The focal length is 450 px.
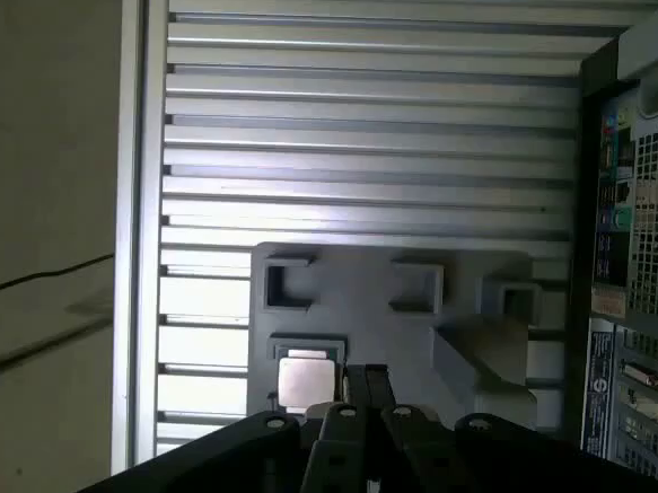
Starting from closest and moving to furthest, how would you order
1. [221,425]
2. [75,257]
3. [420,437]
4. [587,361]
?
[420,437] < [587,361] < [221,425] < [75,257]

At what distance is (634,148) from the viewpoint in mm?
285

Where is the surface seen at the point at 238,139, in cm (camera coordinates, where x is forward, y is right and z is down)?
(34.9, -7.1, -8.4)

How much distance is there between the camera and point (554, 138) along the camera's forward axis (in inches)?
13.49

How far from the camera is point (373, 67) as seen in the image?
1.131ft

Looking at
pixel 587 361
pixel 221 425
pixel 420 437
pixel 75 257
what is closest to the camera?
pixel 420 437

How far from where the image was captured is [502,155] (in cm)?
34.5

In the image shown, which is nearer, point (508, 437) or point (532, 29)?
point (508, 437)

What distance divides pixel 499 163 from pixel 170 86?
10.38 inches

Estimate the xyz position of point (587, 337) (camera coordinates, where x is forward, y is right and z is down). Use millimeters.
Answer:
(329, 193, 68)

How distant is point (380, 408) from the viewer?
12.4cm

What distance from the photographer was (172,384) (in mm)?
359

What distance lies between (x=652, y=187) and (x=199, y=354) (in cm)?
33.7

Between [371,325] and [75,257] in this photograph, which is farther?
[75,257]

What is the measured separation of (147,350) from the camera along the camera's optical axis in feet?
1.173

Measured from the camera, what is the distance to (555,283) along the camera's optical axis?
1.140 feet

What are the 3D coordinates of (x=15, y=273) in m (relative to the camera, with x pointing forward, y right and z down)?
(1.224, -0.868, 0.075)

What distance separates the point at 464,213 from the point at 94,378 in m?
1.226

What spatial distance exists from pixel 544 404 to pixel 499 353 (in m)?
0.057

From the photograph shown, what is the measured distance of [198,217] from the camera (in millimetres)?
354

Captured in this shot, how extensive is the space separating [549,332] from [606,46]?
0.687 ft

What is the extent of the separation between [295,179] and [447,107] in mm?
131

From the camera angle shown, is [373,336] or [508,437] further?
[373,336]
